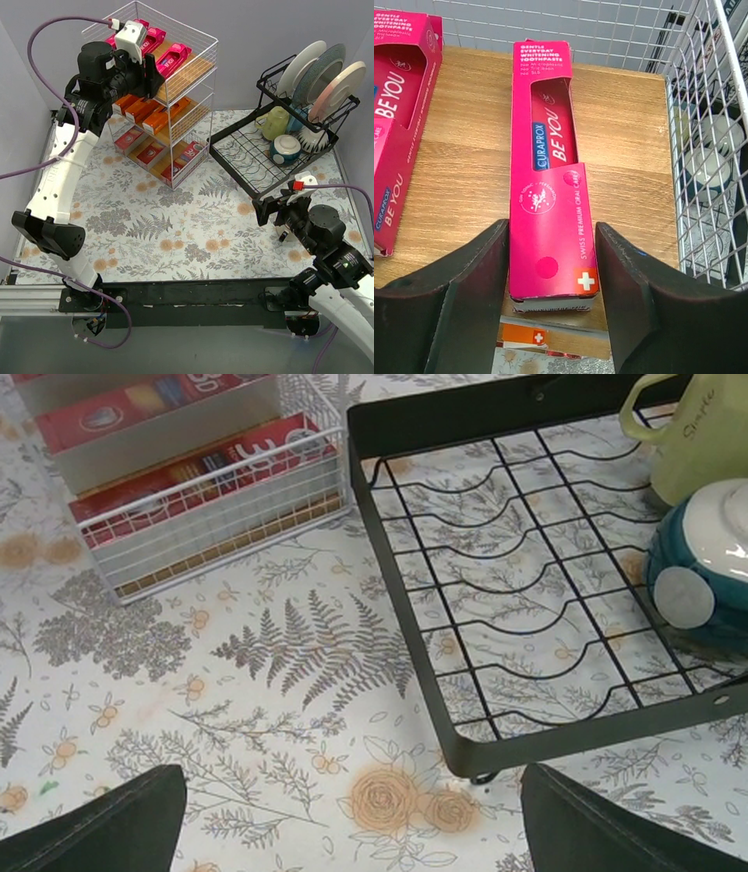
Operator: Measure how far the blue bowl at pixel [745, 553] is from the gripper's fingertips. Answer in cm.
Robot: 32.1 cm
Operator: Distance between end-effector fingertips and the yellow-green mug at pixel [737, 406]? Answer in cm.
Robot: 38.6 cm
